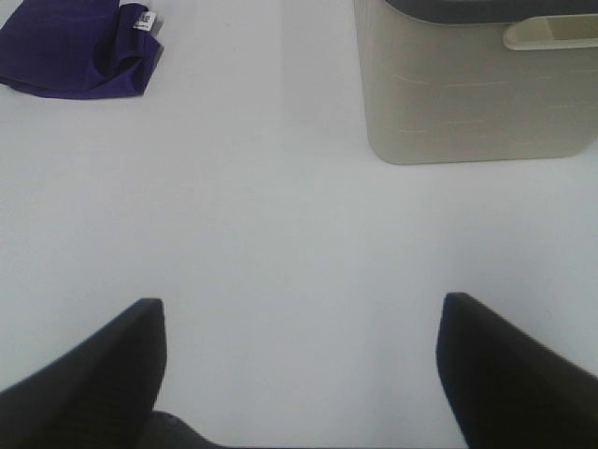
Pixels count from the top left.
Q1. Depth check: which is nearer the camera, point (426, 58) or point (120, 391)?
A1. Point (120, 391)

Q2. From where this photo was taken, how far away is point (269, 359)?
A2. ~38.4cm

Q3. Find the depth of point (288, 349).
A3. ~38.6cm

Q4. Is point (401, 169) nearer than 100cm to the camera or not? Reply YES or NO.
A4. YES

Q5. Range to point (369, 91)?
A5. ~40.5cm

Q6. Quick one: depth of point (279, 330)?
A6. ~39.3cm

Q7. How far would I have to move to get from point (369, 91) to point (269, 359) in a straight line?
A7. ~24.2cm

